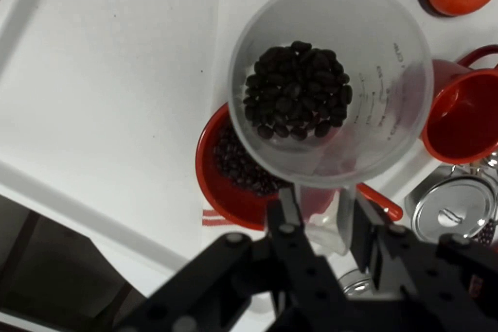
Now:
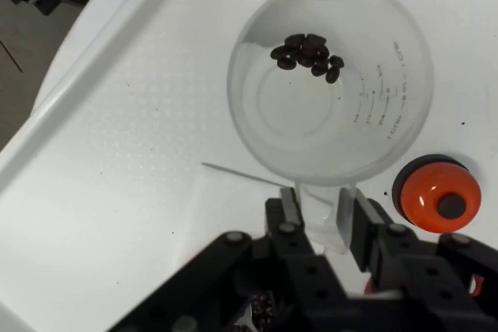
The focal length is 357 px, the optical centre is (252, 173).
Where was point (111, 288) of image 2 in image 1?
[146, 142]
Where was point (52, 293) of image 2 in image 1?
[87, 159]
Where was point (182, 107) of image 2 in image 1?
out of view
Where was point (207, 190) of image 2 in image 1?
[230, 12]
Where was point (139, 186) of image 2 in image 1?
[158, 20]
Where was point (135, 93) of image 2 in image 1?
out of view
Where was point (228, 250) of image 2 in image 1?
on the gripper
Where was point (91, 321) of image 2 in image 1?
[132, 181]
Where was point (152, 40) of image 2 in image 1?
out of view
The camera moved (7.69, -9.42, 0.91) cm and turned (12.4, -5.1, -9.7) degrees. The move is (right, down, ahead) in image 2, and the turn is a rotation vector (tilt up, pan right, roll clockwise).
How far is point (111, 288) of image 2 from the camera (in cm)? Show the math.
Same point in image 1: (146, 142)
Lens distortion: small
Corrected for the turn = (146, 142) rotated by (-12.4, 5.1, 9.7) degrees = (180, 205)
Shift in y = 205 - 288 = -83 px
Pixels from centre = 205 - 173 = 32 px
Depth = (focal length * move down - pixels from centre * move ahead) / shift = (357 * (-9.42) - 32 * 0.91) / (-83) = (-3362.94 - 29.12) / (-83) = -3392.06 / (-83) = 40.9 cm
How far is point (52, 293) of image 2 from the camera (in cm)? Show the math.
Same point in image 1: (87, 159)
Lens distortion: small
Corrected for the turn = (87, 159) rotated by (-12.4, 5.1, 9.7) degrees = (121, 211)
Shift in y = 211 - 293 = -82 px
Pixels from centre = 211 - 173 = 38 px
Depth = (focal length * move down - pixels from centre * move ahead) / shift = (357 * (-9.42) - 38 * 0.91) / (-82) = (-3362.94 - 34.58) / (-82) = -3397.52 / (-82) = 41.4 cm
